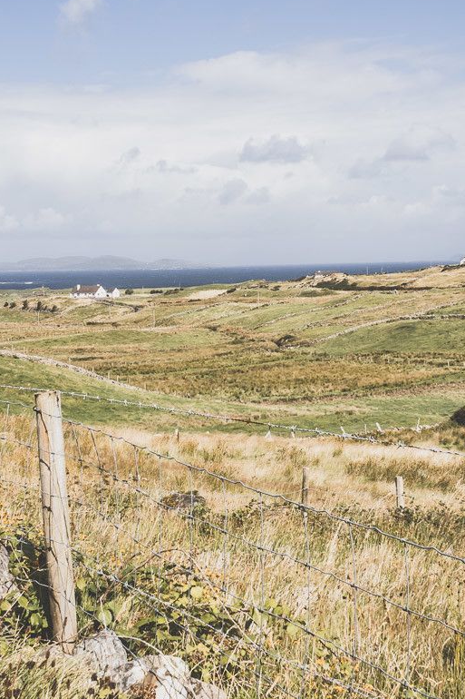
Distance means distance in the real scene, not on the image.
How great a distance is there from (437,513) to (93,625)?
9496 mm

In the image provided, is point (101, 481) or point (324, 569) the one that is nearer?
point (324, 569)

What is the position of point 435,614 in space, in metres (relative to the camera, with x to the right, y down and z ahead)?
(1.71, 2.23, 5.72)

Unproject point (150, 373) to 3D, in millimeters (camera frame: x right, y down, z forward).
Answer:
(-8321, 2485, 65569)

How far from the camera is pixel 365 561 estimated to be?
7.04 meters

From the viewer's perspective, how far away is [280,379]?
58.7 m

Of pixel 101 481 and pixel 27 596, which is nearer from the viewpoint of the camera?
pixel 27 596

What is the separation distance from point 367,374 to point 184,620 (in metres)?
55.5

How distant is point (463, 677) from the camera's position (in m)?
4.67

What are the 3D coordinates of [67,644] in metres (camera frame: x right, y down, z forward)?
(-1.08, 1.92, 4.29)

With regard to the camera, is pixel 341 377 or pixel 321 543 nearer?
pixel 321 543

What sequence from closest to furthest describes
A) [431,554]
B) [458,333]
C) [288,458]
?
1. [431,554]
2. [288,458]
3. [458,333]

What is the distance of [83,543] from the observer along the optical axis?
5.98 metres

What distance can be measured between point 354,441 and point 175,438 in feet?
27.6

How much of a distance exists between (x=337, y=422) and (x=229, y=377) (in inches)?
923

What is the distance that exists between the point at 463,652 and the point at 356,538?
16.1ft

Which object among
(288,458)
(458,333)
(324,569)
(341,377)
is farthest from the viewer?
(458,333)

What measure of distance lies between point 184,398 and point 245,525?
33222mm

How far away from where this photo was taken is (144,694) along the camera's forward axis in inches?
145

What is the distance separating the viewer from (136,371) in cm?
6723

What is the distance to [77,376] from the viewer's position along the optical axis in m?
39.5

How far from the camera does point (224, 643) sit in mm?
4570

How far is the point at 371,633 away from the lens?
191 inches
